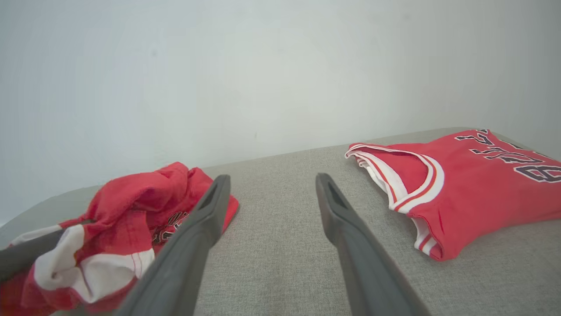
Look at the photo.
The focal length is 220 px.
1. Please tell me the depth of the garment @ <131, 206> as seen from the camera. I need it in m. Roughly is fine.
0.21 m
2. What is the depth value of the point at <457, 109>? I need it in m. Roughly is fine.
0.52 m
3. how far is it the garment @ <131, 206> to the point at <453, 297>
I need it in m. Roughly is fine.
0.29 m
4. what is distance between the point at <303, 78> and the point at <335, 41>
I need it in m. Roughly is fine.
0.10 m
